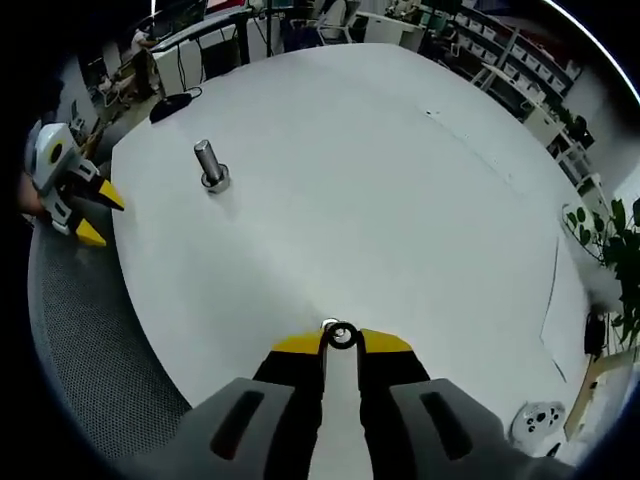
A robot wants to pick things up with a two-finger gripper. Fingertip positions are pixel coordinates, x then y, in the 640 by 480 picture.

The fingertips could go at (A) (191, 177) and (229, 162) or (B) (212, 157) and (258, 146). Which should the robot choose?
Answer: A

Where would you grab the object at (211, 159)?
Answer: [[196, 176], [223, 153]]

